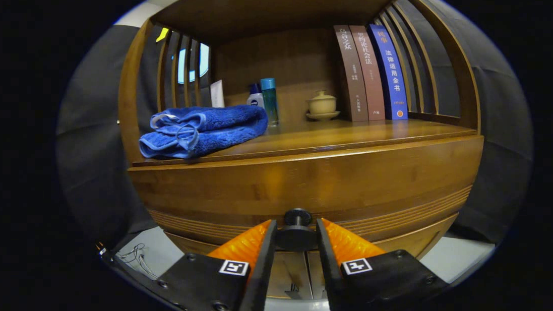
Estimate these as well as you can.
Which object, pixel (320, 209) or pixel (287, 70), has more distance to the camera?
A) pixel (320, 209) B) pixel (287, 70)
B
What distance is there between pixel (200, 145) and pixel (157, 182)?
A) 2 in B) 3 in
B
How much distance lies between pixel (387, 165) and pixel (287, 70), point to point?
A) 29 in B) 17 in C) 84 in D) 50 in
B
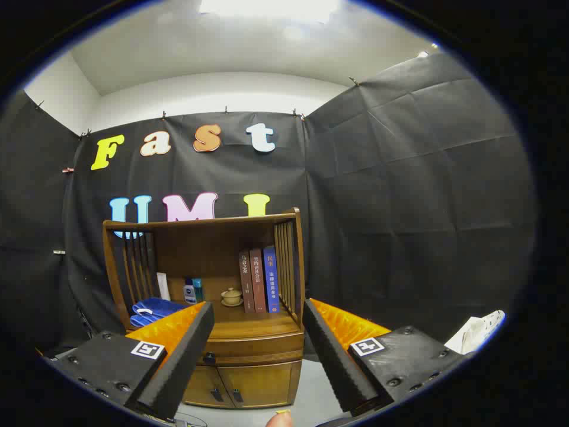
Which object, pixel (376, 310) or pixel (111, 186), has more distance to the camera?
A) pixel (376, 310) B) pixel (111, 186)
B
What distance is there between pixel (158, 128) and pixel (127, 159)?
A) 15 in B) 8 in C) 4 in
A
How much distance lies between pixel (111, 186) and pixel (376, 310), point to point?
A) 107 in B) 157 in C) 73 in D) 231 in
C
